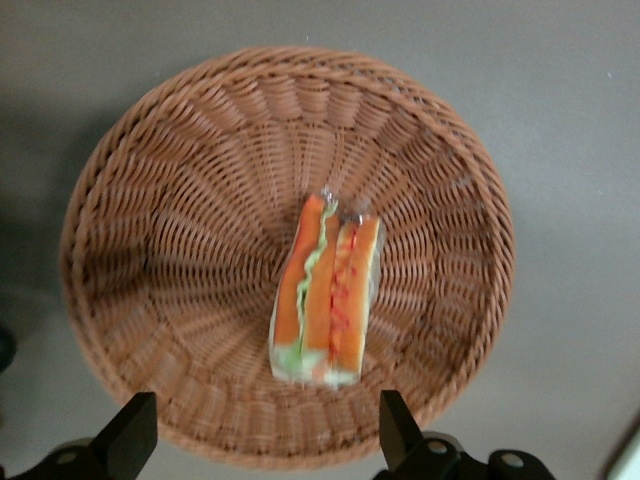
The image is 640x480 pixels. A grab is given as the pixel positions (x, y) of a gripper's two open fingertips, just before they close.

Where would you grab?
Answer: [[243, 318], [393, 312]]

